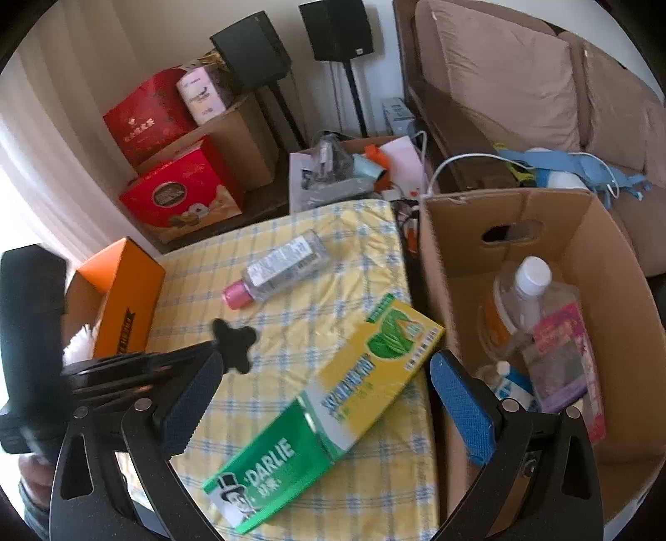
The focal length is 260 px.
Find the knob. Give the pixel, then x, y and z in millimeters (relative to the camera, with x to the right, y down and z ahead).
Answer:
[233,344], at (-64, 47, 166)

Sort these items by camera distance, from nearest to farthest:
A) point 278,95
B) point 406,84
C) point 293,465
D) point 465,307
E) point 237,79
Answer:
point 293,465
point 465,307
point 237,79
point 278,95
point 406,84

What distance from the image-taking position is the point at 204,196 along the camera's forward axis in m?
0.613

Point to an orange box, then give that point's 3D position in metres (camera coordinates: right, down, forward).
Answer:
[121, 300], at (-0.268, 0.031, 0.256)

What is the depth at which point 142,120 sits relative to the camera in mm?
455

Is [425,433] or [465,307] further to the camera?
[465,307]

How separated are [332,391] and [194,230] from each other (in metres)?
0.712

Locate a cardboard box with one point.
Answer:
[583,258]

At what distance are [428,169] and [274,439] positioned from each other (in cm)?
65.5

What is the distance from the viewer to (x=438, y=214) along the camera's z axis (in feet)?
0.758

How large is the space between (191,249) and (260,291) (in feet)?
0.632

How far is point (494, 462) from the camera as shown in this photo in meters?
0.041

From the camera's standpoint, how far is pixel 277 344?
0.248 metres

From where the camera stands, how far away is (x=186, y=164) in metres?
0.522

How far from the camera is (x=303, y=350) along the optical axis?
9.37 inches

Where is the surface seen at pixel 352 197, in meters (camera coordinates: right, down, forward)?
(0.057, -0.171, 0.539)

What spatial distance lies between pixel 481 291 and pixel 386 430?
0.222 metres

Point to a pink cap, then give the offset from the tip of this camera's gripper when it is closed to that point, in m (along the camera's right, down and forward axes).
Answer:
[238, 295], offset (-0.096, -0.016, 0.136)

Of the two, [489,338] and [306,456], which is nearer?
[306,456]

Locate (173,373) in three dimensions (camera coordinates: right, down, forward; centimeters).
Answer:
(-9.0, 5.8, 12.5)

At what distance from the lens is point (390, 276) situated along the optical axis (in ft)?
0.837
